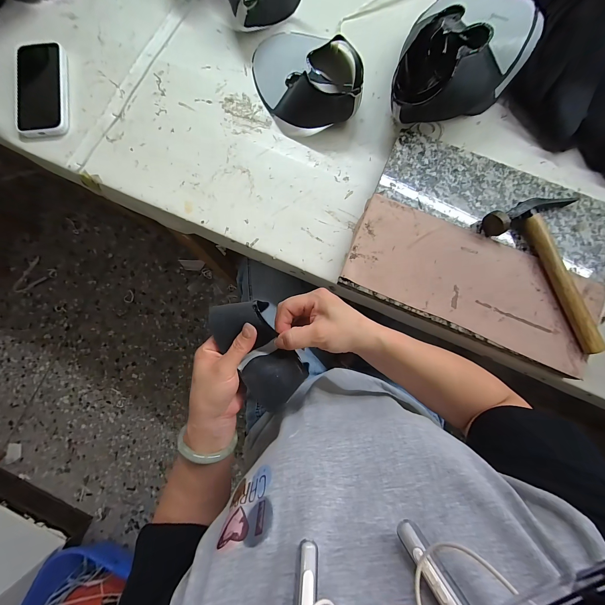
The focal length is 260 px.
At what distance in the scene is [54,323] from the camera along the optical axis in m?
1.14

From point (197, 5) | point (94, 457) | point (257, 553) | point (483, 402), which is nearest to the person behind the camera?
point (257, 553)

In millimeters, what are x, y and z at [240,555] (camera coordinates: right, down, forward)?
(-46, 189, 196)

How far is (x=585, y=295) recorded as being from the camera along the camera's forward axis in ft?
1.30

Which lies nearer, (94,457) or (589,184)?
(589,184)

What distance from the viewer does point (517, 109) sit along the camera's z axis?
0.45 m

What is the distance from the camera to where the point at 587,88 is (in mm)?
400

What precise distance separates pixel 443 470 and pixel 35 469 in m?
1.56

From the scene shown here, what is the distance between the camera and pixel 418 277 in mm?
401

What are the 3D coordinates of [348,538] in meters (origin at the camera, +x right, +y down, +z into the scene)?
(0.034, 0.175, 0.195)

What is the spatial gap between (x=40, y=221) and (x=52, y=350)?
577mm

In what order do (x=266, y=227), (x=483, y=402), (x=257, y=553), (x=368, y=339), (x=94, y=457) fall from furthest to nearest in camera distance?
(x=94, y=457) → (x=266, y=227) → (x=483, y=402) → (x=368, y=339) → (x=257, y=553)

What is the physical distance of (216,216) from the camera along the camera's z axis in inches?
17.28

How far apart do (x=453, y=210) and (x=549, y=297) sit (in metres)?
0.19

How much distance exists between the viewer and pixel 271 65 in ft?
1.52

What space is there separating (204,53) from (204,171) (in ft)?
0.74

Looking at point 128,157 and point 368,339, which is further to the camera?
point 128,157

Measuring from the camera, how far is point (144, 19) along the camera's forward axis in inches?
18.78

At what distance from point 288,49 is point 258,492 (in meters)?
0.65

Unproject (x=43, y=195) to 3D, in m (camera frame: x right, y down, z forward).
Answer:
(-1.150, -0.474, 1.167)

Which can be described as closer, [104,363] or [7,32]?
[7,32]

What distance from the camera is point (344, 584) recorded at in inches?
6.84

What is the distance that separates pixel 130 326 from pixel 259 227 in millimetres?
982
